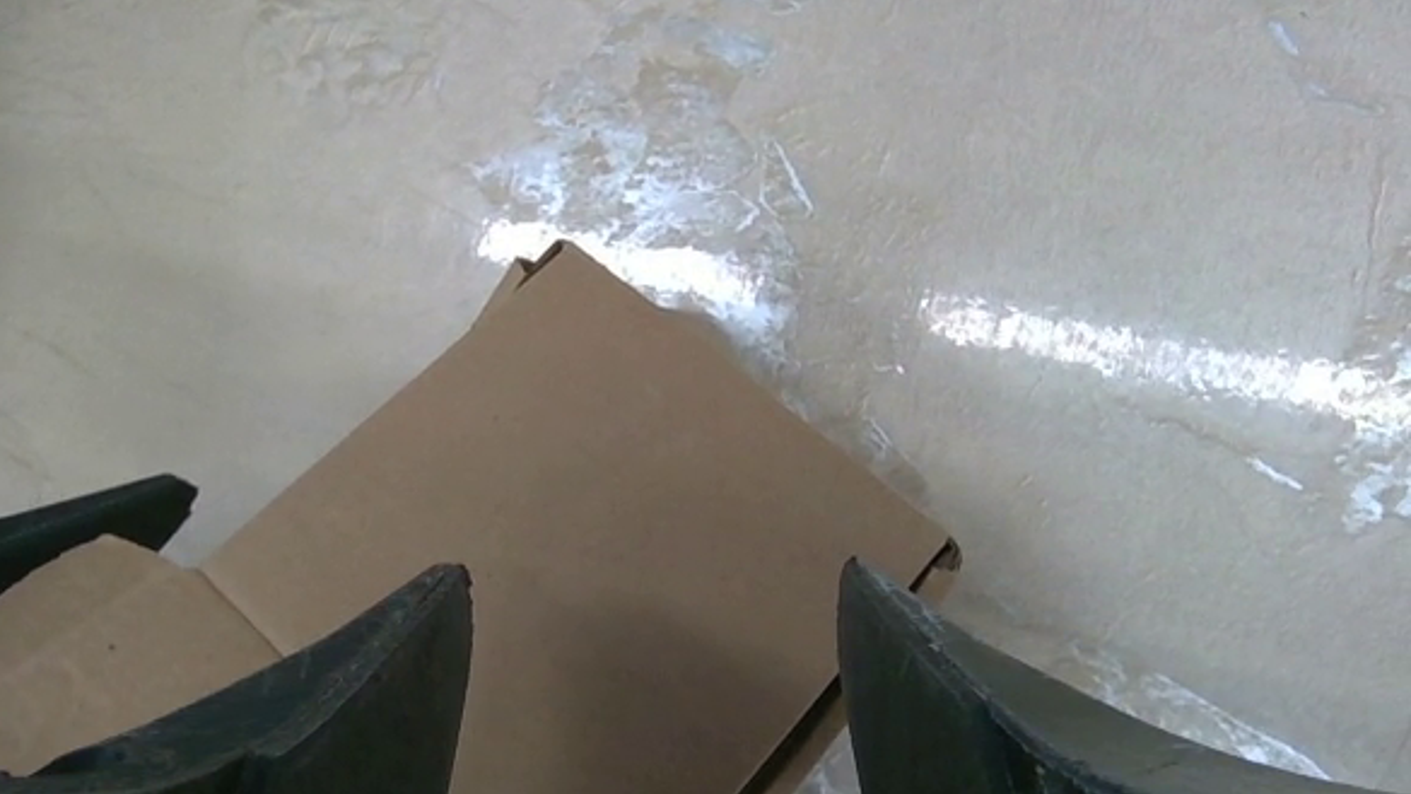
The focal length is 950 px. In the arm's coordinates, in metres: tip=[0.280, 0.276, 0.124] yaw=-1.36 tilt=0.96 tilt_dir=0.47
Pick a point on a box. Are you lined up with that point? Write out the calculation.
Box: at (652, 527)
Going straight down, the gripper lands at: (700, 573)
Offset right in the image ≈ -0.010 m
Offset up in the image ≈ 0.008 m
Image right, in the arm's axes = (cos(yaw), sin(yaw)) = (cos(-1.36), sin(-1.36)) = (0.209, -0.978)
Image up, in the arm's axes = (-sin(yaw), cos(yaw)) = (0.978, 0.209)
Move = offset right * image right + offset up * image up = -0.010 * (0.209, -0.978) + 0.008 * (0.978, 0.209) = (0.006, 0.011) m
Target = tip + move = (0.280, 0.276) + (0.006, 0.011) = (0.286, 0.287) m
Length of the move = sqrt(0.006^2 + 0.011^2) = 0.013 m
Lined up (within 0.02 m)? 0.013 < 0.02, so yes
